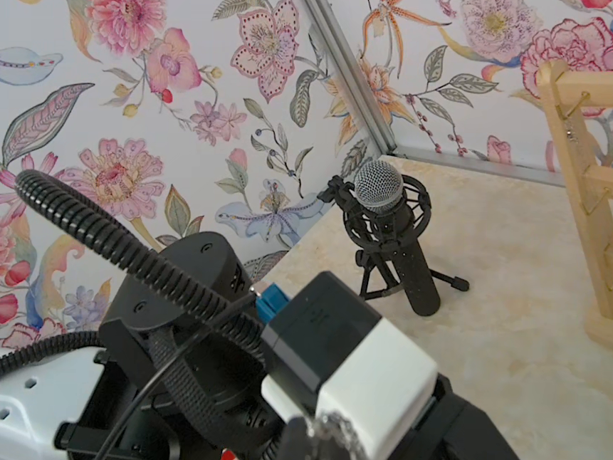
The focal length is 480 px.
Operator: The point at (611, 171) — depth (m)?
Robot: 0.394 meters
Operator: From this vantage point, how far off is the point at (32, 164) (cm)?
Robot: 70.3 centimeters
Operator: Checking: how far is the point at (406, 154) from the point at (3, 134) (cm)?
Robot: 71.2 centimeters
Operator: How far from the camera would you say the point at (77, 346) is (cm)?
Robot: 27.8 centimeters
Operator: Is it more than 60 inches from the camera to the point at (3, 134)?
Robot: no
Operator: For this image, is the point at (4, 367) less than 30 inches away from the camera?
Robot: yes
